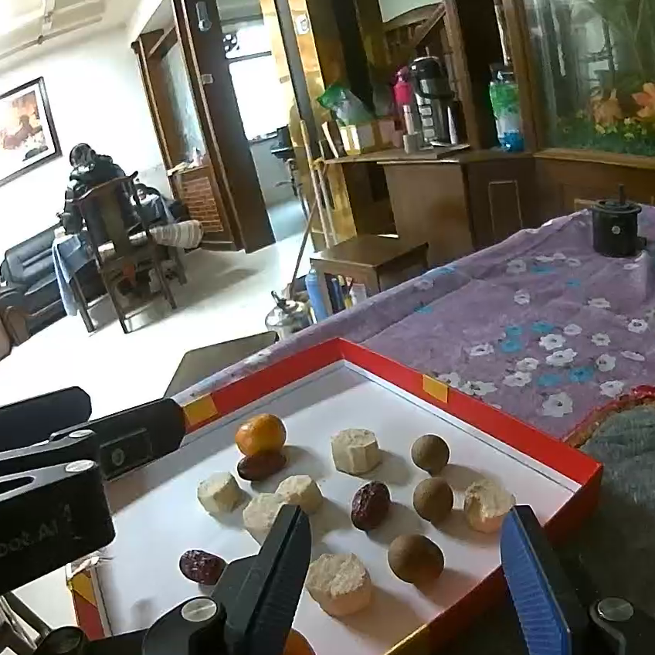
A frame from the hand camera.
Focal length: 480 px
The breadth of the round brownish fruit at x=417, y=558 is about 26 mm.
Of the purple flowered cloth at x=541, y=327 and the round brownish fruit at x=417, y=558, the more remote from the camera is the purple flowered cloth.
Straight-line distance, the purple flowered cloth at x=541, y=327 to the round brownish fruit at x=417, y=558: 277 mm.
